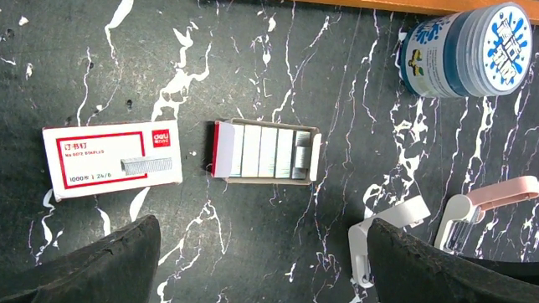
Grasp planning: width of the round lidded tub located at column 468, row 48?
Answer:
0.062 metres.
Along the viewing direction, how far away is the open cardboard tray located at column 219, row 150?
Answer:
0.227 metres.
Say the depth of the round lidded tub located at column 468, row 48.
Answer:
0.251 metres.
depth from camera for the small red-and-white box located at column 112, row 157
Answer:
0.196 metres.
